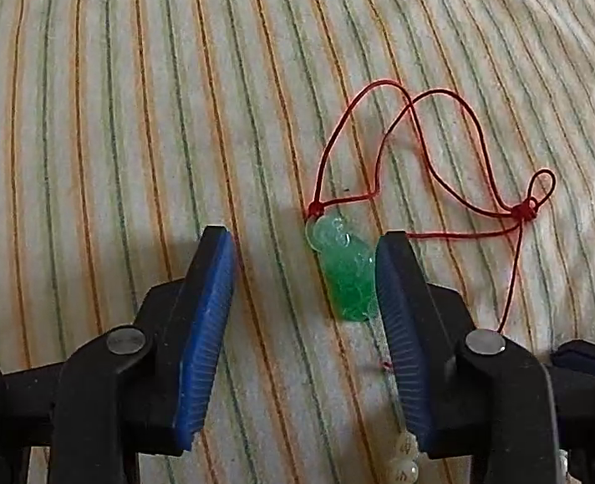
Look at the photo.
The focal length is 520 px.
From the look of it, the point at (x=328, y=243) is 5.2 inches from the camera.
The point at (x=458, y=117) and the point at (x=242, y=259) are 3.1 inches apart.
In the comparison between the point at (x=242, y=259) and the point at (x=483, y=99), the closer to the camera is the point at (x=242, y=259).
The point at (x=327, y=6) lies at a distance from the point at (x=211, y=419) of about 5.0 inches.
From the look of it, the point at (x=211, y=419) is 4.6 inches from the camera.
